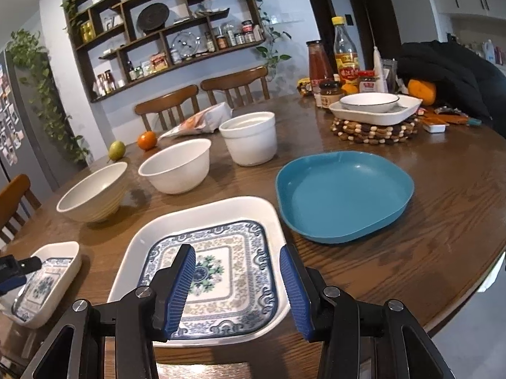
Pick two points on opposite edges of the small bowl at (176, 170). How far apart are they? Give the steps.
True size ≈ 8.6 cm
Edges: (150, 182), (209, 155)
Size in the image = √((209 − 150)² + (182 − 155)²) = 65 px
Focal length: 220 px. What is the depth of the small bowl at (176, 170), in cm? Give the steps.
Depth = focal length × true size / size in the image = 220 × 8.6 / 65 = 29.1 cm
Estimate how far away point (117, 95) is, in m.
1.348
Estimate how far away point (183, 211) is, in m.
0.224
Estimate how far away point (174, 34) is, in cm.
118.8
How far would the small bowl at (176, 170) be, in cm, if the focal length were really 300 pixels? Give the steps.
Depth = focal length × true size / size in the image = 300 × 8.6 / 65 = 39.7 cm
